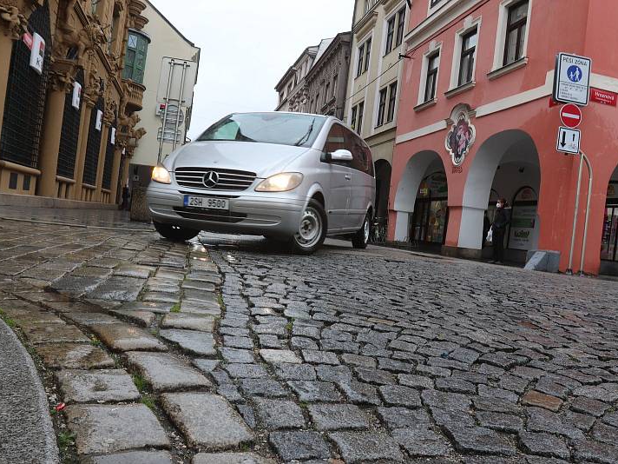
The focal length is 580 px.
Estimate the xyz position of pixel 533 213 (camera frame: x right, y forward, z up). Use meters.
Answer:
(7.20, 18.70, 0.60)

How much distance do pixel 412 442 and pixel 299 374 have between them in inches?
25.8

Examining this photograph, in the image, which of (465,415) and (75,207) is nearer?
(465,415)

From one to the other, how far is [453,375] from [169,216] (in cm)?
487

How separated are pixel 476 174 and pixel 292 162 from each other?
34.3 ft

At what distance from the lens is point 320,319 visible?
133 inches

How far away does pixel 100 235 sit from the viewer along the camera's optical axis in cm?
741

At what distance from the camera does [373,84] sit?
26.4 metres

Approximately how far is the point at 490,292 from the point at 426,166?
15.3 metres

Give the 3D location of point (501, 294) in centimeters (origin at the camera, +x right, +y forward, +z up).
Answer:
(185, 562, -60)

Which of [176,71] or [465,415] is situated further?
[176,71]

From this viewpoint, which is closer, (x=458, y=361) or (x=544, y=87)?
(x=458, y=361)

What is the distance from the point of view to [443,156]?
17656 mm

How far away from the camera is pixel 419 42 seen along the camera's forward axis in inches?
816

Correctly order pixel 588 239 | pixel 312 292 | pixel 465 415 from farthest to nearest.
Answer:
1. pixel 588 239
2. pixel 312 292
3. pixel 465 415

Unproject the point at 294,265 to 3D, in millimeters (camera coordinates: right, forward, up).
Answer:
(-148, 6016, -345)

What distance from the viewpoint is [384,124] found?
23.9 metres

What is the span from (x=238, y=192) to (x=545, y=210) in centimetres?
863

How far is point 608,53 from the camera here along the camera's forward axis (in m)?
12.5

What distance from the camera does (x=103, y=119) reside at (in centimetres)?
2197

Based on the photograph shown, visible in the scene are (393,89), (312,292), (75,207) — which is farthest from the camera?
(393,89)

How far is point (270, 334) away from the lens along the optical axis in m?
2.86

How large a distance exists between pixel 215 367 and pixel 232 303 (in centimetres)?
134
